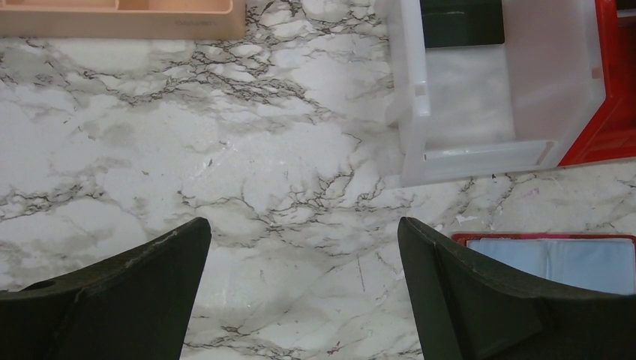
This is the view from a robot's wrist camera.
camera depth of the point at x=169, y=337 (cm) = 10.8
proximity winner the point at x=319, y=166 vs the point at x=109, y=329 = point at x=109, y=329
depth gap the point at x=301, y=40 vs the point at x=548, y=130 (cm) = 4.0
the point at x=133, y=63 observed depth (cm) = 27.2
